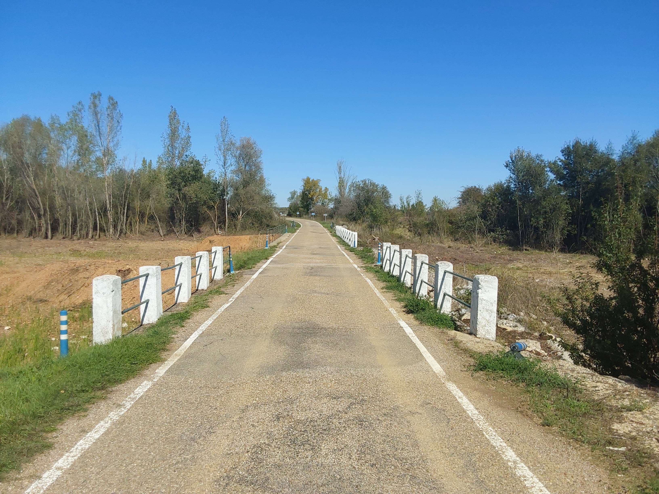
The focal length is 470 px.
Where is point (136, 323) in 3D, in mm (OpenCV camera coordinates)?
(-4550, 1814, 11031)

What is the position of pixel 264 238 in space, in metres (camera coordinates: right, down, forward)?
(-5.94, -0.80, 42.75)

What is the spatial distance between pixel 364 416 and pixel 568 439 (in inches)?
81.1

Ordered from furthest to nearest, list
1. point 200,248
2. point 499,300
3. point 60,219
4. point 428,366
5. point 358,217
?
1. point 358,217
2. point 60,219
3. point 200,248
4. point 499,300
5. point 428,366

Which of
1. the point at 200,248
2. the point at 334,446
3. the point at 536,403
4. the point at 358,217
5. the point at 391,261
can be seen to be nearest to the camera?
the point at 334,446

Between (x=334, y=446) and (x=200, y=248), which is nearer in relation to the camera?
(x=334, y=446)

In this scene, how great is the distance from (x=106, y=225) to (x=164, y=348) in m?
53.8

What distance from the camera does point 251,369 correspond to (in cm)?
678

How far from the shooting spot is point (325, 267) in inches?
833

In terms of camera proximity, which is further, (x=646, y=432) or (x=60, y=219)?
(x=60, y=219)

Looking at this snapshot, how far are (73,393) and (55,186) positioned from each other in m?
53.1

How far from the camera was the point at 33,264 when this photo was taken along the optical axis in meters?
28.4

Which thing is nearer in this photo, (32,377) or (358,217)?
(32,377)

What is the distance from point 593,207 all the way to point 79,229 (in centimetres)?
5267

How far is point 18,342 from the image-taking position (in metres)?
9.73

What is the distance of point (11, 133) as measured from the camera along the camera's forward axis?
48594mm

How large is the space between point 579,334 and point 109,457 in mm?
9067

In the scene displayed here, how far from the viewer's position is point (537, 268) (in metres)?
26.8

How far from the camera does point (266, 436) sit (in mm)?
4562

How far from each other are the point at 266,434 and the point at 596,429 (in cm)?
342

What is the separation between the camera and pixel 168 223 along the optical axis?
6306 centimetres

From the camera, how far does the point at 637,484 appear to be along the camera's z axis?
12.5 feet

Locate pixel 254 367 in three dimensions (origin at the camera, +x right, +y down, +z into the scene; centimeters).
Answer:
(-110, 177, 684)
